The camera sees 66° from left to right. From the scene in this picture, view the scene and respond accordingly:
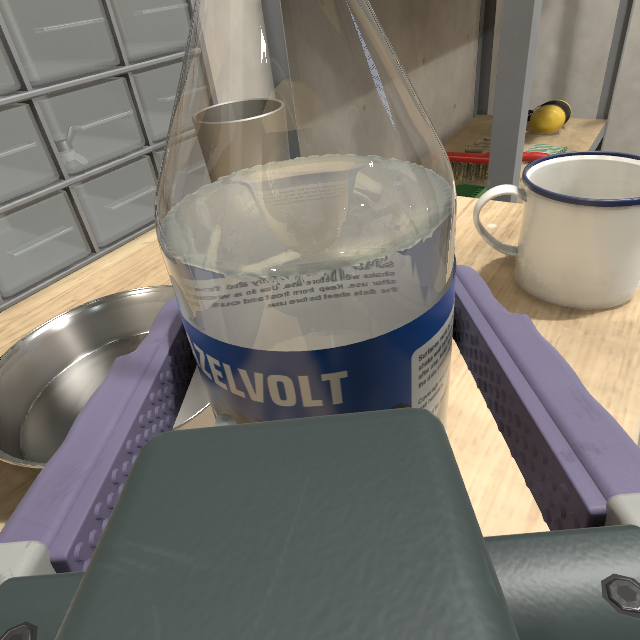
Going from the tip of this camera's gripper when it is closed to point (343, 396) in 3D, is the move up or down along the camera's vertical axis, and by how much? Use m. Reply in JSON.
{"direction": "down", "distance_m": 0.024}

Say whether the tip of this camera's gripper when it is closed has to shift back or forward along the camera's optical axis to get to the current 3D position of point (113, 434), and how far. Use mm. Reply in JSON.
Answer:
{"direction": "back", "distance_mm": 65}

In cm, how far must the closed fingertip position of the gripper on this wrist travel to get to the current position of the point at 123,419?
7.9

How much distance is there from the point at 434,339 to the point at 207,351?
0.182ft

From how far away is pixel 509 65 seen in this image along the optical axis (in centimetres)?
64.2

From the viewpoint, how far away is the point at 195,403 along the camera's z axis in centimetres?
28.3

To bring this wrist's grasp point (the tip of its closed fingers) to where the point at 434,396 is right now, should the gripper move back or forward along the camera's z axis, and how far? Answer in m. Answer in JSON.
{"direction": "back", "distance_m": 0.035}

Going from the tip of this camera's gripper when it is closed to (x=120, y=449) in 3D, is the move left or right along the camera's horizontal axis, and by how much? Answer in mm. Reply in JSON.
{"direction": "left", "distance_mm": 41}

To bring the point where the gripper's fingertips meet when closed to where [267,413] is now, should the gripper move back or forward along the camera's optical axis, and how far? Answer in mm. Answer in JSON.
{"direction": "back", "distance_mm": 48}

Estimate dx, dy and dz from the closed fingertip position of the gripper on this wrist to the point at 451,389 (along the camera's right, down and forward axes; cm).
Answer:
(7.6, 4.6, 11.7)

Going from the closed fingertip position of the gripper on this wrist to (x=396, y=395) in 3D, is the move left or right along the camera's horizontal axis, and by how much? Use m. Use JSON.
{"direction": "right", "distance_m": 0.019}

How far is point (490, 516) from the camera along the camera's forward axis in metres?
0.220

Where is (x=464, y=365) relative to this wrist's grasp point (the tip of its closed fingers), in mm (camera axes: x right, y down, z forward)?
(88, 34, 133)

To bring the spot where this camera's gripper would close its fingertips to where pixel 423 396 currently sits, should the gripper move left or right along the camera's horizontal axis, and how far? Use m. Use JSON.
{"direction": "right", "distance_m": 0.027}

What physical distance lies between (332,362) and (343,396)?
0.43 inches

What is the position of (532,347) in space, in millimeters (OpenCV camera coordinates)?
(49, 6, 113)

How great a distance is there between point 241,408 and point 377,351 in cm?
3.9

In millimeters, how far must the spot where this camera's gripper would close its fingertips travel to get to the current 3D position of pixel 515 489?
138

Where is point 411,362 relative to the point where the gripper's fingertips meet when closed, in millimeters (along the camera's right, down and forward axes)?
(22, 16, -51)

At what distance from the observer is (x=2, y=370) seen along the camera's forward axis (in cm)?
28.5
